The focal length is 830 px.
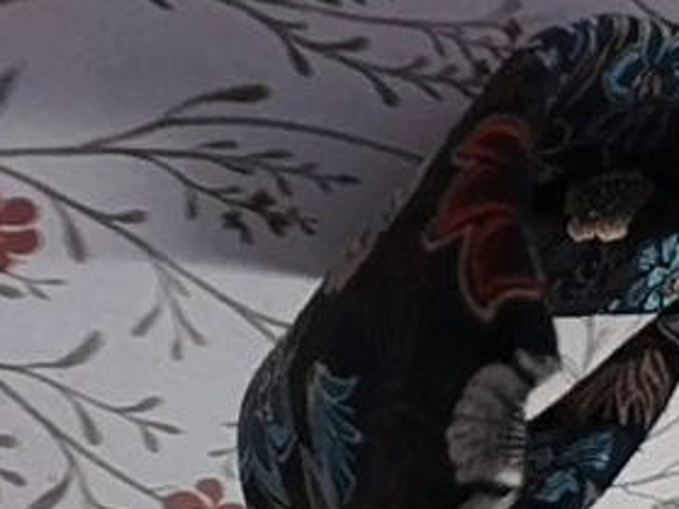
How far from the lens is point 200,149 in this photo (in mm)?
147

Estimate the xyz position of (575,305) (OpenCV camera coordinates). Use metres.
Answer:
(0.052, 0.011, 0.178)

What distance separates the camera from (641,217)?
0.177 metres

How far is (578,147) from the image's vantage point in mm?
164

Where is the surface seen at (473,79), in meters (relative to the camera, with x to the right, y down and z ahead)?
(0.026, -0.034, 0.158)

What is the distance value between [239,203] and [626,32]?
0.283 feet

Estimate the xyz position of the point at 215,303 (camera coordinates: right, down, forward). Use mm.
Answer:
(-24, 9, 158)

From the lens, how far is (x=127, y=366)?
15.7cm

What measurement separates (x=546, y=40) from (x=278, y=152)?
0.186 ft

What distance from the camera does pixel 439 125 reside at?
0.523 feet

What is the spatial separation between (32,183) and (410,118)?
71 millimetres

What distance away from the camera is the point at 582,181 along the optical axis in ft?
0.556

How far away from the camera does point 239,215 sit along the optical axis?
15.3cm

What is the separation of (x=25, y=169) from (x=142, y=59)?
0.028 m

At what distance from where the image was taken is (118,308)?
5.99 inches

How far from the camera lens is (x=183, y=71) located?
141 millimetres

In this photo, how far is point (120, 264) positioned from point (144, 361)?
2.1 centimetres
